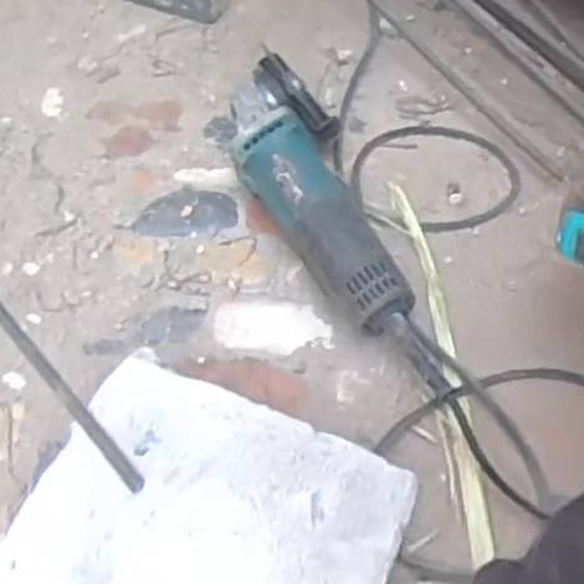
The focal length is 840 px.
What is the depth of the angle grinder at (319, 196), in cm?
70.2
